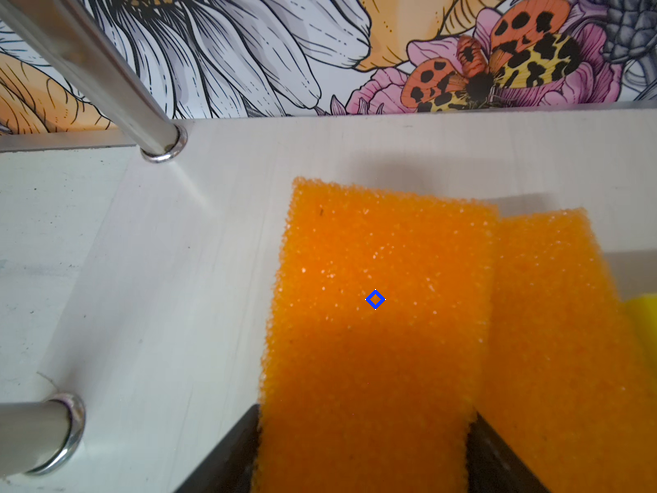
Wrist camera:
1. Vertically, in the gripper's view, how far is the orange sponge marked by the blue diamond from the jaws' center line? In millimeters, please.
Up 39 millimetres
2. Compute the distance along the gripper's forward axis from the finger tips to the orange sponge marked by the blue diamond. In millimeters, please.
9 millimetres
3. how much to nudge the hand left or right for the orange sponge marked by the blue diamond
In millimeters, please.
Right 4 millimetres
